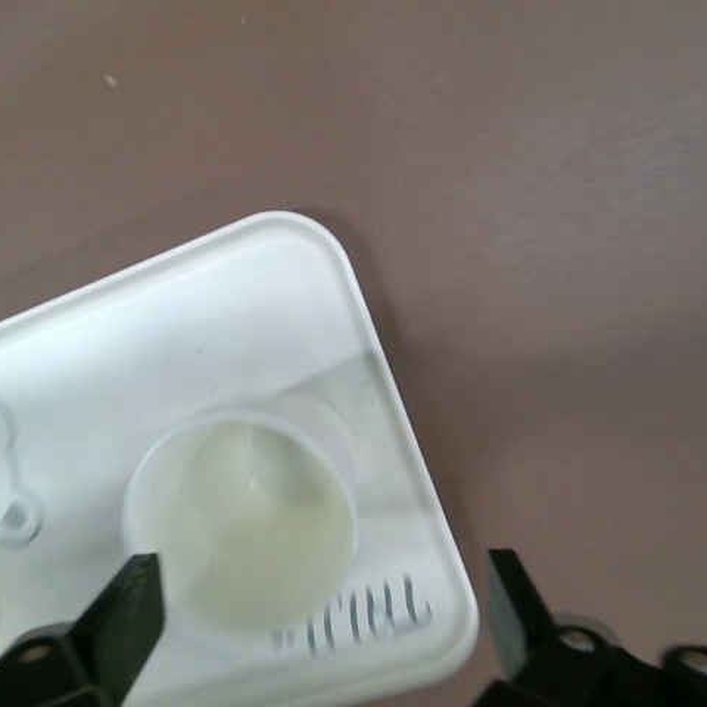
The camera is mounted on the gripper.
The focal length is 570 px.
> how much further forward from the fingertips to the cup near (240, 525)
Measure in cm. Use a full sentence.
Looking down the gripper's axis, the fingertips are behind the cup near (240, 525) by 8.9cm.
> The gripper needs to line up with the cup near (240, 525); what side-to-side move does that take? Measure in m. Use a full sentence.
The side-to-side move that centers the gripper on the cup near (240, 525) is 0.043m left.
